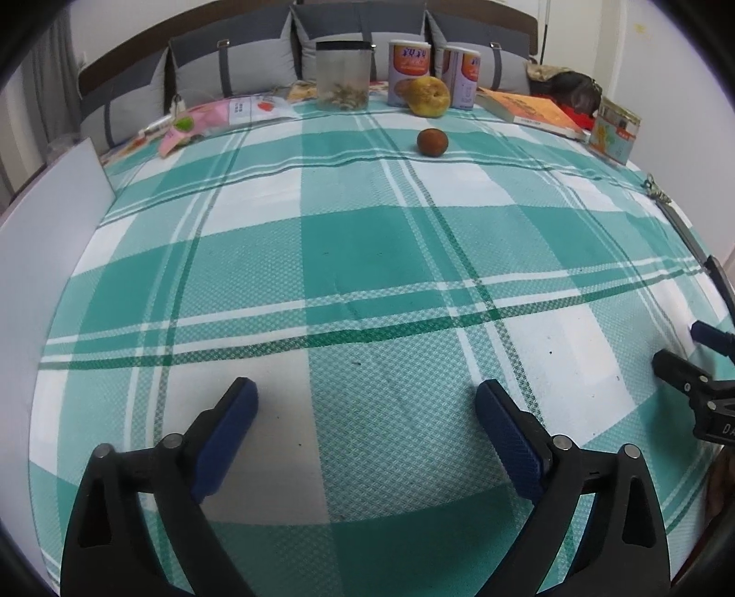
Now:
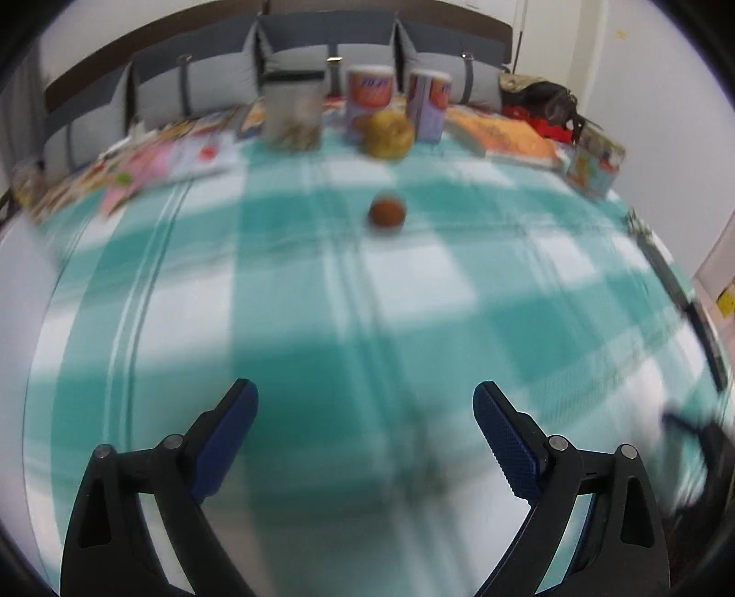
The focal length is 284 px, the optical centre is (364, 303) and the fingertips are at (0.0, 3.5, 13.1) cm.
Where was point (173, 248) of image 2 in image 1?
[238, 166]
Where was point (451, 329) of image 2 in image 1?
[493, 213]
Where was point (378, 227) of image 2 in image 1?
[425, 153]
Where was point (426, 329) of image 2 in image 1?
[472, 210]
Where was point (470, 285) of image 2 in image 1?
[506, 191]
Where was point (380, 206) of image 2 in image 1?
[426, 135]
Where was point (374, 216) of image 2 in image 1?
[421, 144]
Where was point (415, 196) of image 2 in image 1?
[454, 138]
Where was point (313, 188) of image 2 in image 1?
[367, 127]
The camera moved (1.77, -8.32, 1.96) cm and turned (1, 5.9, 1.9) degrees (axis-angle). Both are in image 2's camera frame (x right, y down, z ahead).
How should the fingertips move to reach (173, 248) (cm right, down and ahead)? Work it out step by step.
Match in image 1: (238, 166)
Lens distortion: too large to triangulate
Depth by eye ≈ 21.6 cm
Right of the camera ≈ -17.6 cm
Down from the camera ≈ -5.2 cm
From the fingertips = (right, down, depth) − fingertips = (-17.6, -5.2, 21.6) − (0.0, 3.5, 13.1) = (-17.6, -8.7, 8.5) cm
Between the fingers? no
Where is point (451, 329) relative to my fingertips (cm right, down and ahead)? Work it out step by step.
Match in image 1: (493, 213)
Lens distortion: too large to triangulate
Depth by eye ≈ 18.0 cm
Right of the camera ≈ 5.8 cm
Down from the camera ≈ 1.6 cm
From the fingertips = (right, down, depth) − fingertips = (5.8, 1.6, 18.0) − (0.0, 3.5, 13.1) = (5.8, -1.9, 4.9) cm
Between the fingers? no
